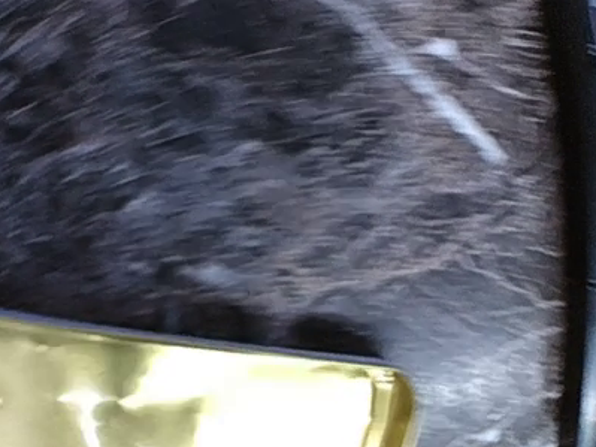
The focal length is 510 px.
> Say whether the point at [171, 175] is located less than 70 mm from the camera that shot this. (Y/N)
N
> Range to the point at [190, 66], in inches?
Maybe 5.4 in.
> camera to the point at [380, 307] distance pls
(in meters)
Its depth is about 0.157 m.
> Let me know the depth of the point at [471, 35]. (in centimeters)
The depth is 15.6 cm.
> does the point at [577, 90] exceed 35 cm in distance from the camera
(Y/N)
N
